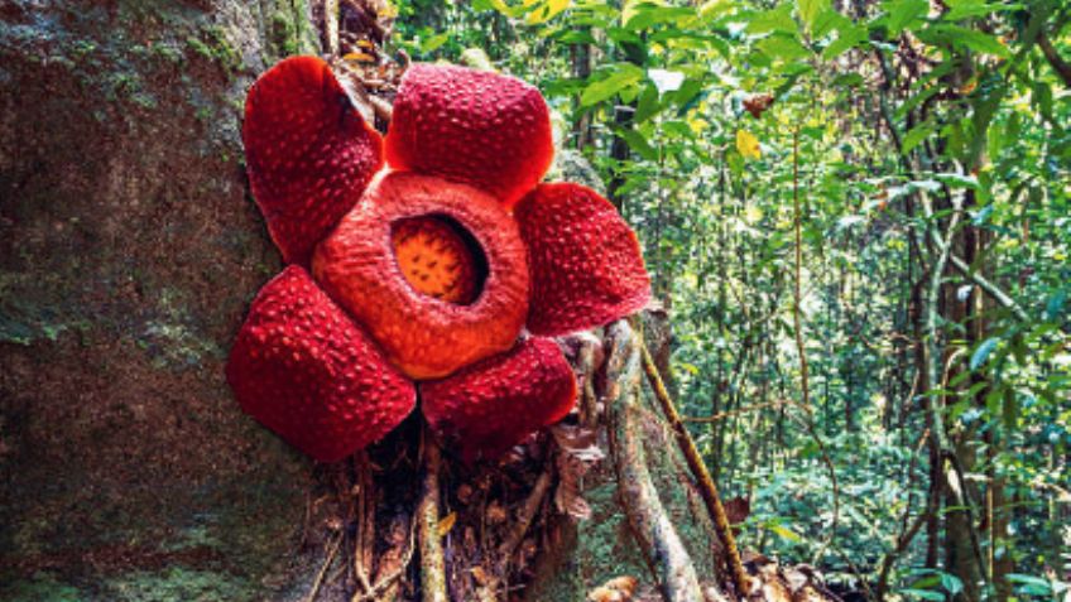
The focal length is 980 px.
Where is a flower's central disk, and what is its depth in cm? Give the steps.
Position in the image: (438, 258)
Opposite edges: (394, 222), (479, 292)
Span in pixels = sqrt((479 - 394)**2 + (292 - 222)**2) = 110 px
Actual span ~ 17.7 cm
Distance from the camera = focal length * actual span / span in pixels = 980 * 17.7 / 110 = 157.7 cm
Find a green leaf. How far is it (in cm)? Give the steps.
Position in the image: (964, 39)
Opposite edges: (917, 32), (1009, 52)
Span in pixels = sqrt((1009 - 917)**2 + (52 - 32)**2) = 94 px
Actual span ~ 19.0 cm
Distance from the camera = focal length * actual span / span in pixels = 980 * 19.0 / 94 = 198.1 cm
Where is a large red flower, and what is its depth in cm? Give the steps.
Position in the image: (421, 261)
Opposite edges: (299, 57), (519, 439)
Span in pixels = sqrt((519 - 299)**2 + (439 - 57)**2) = 441 px
Actual span ~ 69.8 cm
Distance from the camera = focal length * actual span / span in pixels = 980 * 69.8 / 441 = 155.1 cm
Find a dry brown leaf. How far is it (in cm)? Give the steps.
Position in the image: (575, 467)
Opposite edges: (572, 516), (576, 425)
Span in pixels = sqrt((576 - 572)**2 + (516 - 425)**2) = 91 px
Actual span ~ 15.8 cm
Distance from the camera = focal length * actual span / span in pixels = 980 * 15.8 / 91 = 170.2 cm
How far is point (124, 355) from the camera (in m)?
1.372
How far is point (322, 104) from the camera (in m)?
1.483
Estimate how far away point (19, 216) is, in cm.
130.9
